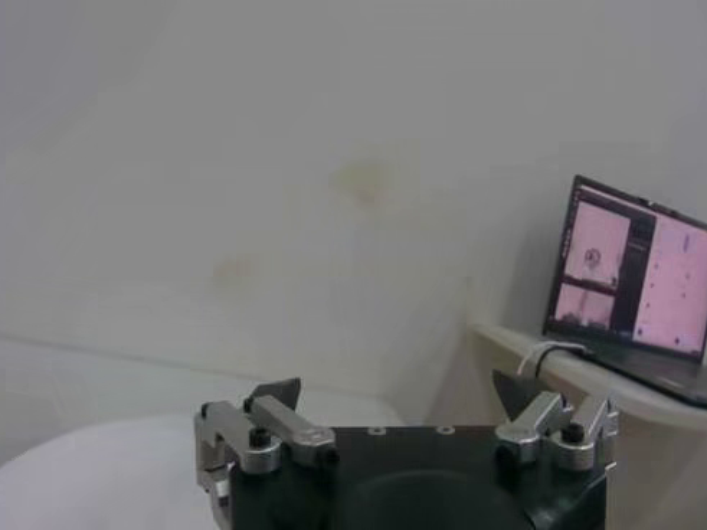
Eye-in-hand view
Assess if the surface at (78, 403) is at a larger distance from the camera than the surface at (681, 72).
nope
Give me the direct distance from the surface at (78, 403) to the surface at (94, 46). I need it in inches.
17.7
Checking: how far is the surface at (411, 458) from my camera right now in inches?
5.9
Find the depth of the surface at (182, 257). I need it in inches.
26.6
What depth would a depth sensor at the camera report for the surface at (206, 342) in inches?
27.1
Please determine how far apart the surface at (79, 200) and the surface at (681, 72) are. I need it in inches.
40.1
